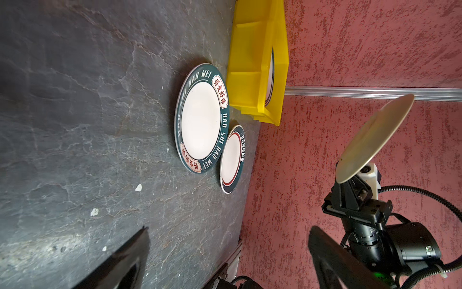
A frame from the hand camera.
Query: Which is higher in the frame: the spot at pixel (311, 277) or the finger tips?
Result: The finger tips.
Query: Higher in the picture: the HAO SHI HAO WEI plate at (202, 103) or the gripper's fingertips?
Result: The HAO SHI HAO WEI plate at (202, 103).
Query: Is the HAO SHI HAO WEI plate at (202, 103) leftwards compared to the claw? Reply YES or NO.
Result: YES.
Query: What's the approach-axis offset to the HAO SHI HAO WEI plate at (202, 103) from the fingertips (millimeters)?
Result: Approx. 235 millimeters.
